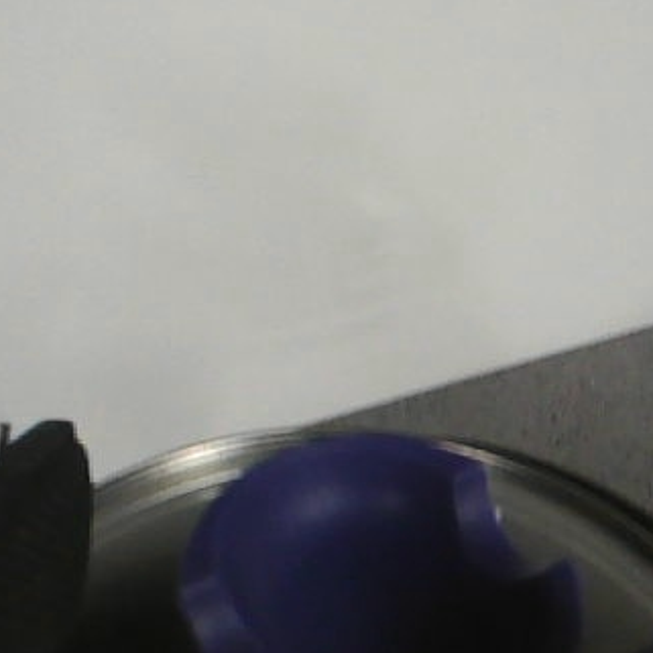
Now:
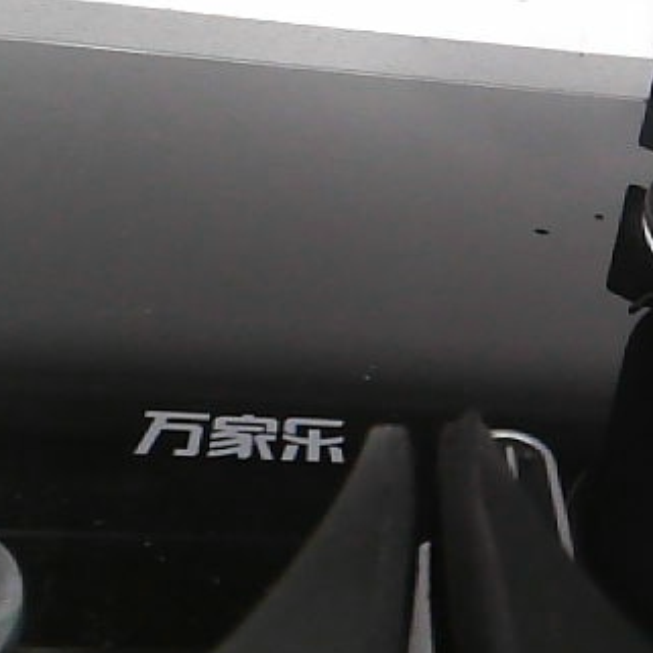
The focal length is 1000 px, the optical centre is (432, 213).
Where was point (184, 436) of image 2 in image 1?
out of view
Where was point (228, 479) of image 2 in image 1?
out of view
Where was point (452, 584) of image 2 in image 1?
on the gripper
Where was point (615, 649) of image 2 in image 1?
on the gripper
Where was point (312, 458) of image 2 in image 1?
out of view
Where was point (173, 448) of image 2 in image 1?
out of view
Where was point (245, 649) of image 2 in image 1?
on the gripper
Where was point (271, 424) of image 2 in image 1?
out of view
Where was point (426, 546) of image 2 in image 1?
on the gripper
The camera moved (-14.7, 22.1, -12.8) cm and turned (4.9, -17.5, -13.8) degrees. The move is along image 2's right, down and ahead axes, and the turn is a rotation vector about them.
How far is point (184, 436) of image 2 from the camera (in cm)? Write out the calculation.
Same point in image 1: out of view, so can't triangulate
Depth by eye ≈ 23.3 cm
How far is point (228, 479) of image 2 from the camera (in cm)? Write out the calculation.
Same point in image 1: out of view, so can't triangulate
Depth by eye ≈ 22.2 cm
